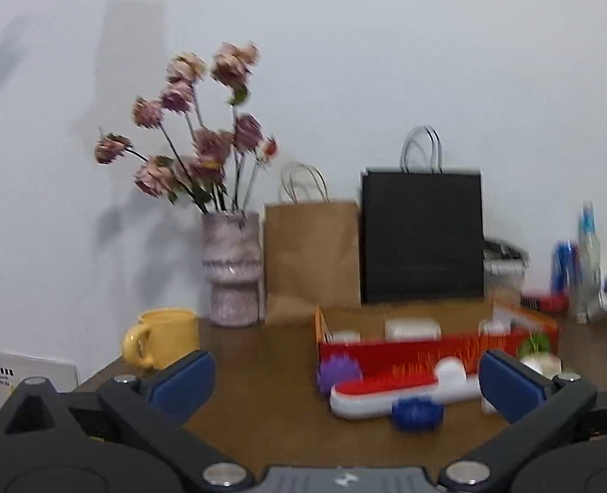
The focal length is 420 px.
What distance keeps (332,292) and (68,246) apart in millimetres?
715

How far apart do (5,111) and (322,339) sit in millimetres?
1193

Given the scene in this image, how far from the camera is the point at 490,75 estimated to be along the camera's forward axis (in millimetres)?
914

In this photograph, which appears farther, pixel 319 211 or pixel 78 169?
pixel 78 169

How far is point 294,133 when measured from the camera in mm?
947

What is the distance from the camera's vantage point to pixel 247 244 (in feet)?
2.819

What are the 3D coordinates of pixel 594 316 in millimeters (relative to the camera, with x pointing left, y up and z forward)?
(-624, -154, 730)

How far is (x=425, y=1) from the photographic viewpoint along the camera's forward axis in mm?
915

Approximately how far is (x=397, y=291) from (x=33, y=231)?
0.985 m

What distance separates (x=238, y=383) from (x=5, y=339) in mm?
971

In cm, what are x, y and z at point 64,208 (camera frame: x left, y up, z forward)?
(65.0, 10.1, 98.9)

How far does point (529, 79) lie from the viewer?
90.8cm

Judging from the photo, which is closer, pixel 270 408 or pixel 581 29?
pixel 270 408

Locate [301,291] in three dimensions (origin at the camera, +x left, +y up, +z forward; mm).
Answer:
(5, -96, 892)

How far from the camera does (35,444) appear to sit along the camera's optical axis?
2.35 inches

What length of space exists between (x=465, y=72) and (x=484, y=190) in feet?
1.005

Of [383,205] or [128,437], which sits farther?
[383,205]

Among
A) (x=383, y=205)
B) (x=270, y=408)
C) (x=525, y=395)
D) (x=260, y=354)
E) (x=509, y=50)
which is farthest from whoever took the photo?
(x=509, y=50)

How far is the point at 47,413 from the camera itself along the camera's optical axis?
0.250 feet

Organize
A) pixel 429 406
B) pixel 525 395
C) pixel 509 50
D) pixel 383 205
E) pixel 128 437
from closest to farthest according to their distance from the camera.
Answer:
pixel 128 437, pixel 525 395, pixel 429 406, pixel 383 205, pixel 509 50

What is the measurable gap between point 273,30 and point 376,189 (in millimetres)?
490

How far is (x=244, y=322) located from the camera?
0.869 metres

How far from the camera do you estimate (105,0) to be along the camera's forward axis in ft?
3.151
